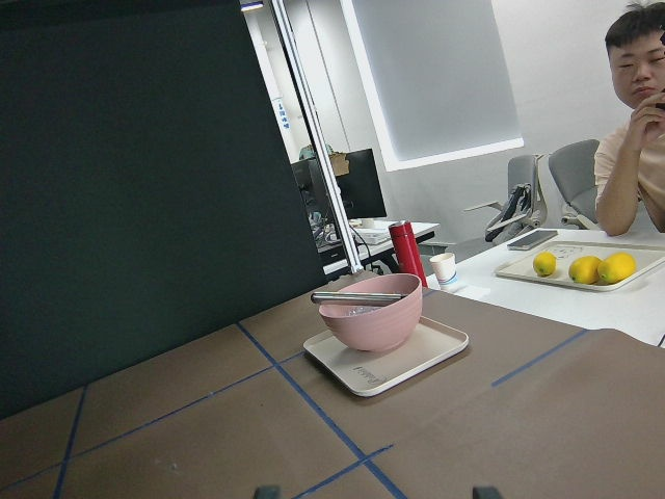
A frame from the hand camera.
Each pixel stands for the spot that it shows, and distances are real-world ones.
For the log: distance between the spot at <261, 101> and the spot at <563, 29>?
210 cm
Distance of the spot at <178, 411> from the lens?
90 cm
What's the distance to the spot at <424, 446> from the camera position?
59 cm
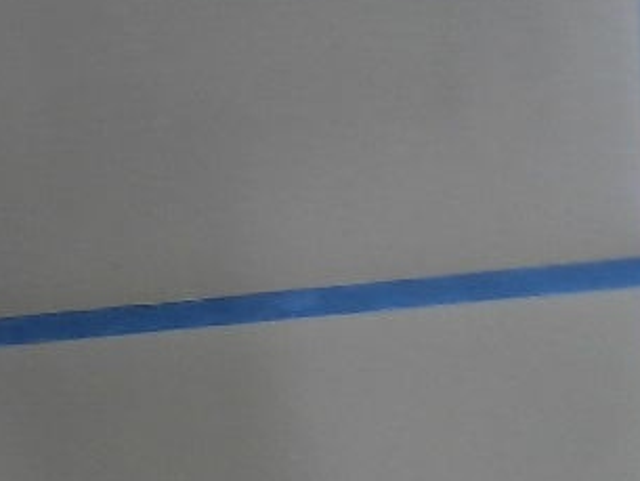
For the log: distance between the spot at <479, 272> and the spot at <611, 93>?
7 cm
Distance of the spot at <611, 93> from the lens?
32 cm
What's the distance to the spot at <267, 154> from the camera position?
32 cm
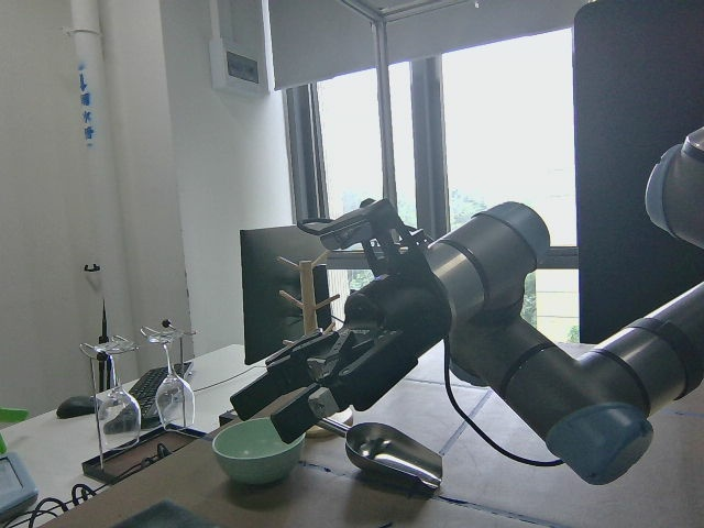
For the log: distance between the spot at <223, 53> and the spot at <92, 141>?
84 cm
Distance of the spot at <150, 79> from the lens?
251 cm
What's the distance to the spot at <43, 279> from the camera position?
265 cm
